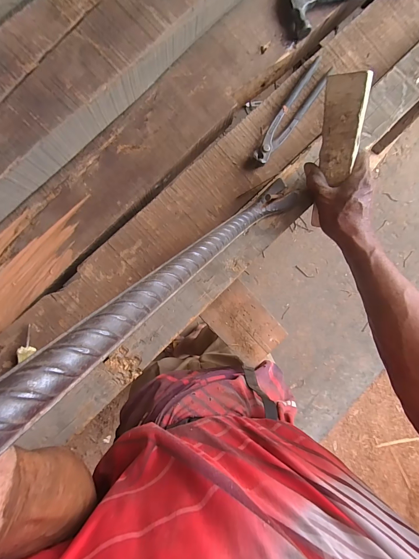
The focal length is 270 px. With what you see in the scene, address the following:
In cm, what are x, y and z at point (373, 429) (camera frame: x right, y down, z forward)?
(80.7, 73.9, 133.1)

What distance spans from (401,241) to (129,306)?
1.572m

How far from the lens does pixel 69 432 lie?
0.399 meters

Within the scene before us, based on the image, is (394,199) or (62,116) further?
(394,199)

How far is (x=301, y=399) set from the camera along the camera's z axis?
1344 millimetres

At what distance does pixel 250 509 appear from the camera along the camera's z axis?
20.3 cm

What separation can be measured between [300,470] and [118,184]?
46.0 centimetres

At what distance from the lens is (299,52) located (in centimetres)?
49.8

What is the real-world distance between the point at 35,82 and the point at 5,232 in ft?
0.732

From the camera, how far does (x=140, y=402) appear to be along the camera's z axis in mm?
525

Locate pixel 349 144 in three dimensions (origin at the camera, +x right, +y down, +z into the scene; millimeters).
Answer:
(186, -179, 358)

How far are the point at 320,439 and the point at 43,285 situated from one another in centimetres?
142.5

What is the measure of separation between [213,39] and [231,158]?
7.85 inches

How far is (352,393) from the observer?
1354mm

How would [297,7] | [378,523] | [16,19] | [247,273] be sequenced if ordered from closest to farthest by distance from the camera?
[378,523]
[16,19]
[297,7]
[247,273]

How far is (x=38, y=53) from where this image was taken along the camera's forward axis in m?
0.361

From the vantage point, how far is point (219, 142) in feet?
1.513

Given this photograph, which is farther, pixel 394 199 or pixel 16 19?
pixel 394 199

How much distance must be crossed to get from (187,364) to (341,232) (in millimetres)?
438

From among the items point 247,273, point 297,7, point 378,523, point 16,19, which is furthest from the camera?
point 247,273

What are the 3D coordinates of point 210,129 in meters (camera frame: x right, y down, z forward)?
(0.002, -0.261, 0.468)

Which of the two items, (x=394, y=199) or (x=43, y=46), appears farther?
(x=394, y=199)

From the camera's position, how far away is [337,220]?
1.247 ft
